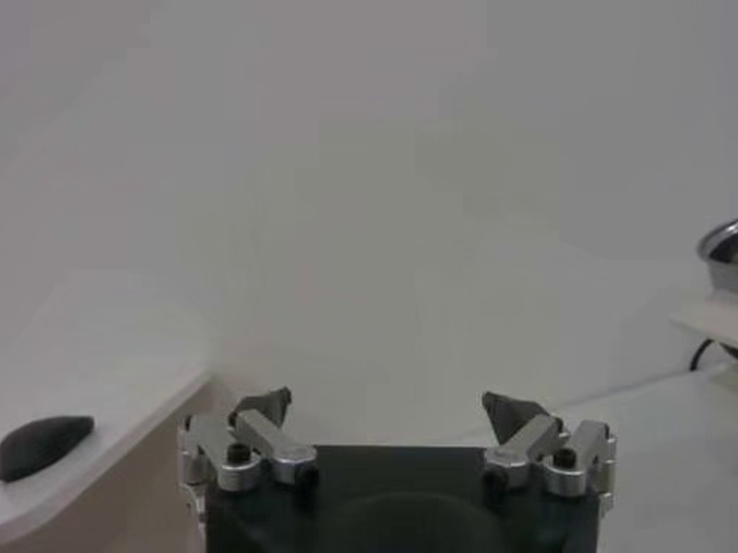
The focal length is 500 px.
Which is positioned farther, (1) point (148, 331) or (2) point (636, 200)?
(1) point (148, 331)

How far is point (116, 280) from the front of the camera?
26.47 inches

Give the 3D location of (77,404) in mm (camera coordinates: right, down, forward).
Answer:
(-410, 181, 689)

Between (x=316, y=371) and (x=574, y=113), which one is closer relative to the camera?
(x=574, y=113)

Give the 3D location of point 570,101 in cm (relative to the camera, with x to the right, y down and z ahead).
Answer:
(24.3, -21.0, 59.3)

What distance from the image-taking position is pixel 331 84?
60.5cm

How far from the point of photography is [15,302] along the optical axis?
689mm

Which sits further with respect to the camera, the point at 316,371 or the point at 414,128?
the point at 316,371

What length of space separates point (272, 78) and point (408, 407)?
0.462 meters

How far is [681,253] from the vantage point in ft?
2.027

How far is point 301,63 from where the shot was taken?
0.602 metres

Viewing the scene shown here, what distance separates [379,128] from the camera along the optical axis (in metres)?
0.612

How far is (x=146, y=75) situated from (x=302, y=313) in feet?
1.174

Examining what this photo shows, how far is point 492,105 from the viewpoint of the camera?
599 millimetres

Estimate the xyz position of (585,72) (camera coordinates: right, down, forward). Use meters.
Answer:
(0.258, -0.243, 0.587)

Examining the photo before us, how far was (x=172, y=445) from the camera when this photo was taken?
2.357ft

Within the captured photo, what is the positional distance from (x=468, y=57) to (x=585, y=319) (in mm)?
360

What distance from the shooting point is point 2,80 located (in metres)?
0.624

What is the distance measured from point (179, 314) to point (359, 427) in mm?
293

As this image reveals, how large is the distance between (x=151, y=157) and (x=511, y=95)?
460 mm

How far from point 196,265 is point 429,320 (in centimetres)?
31.9
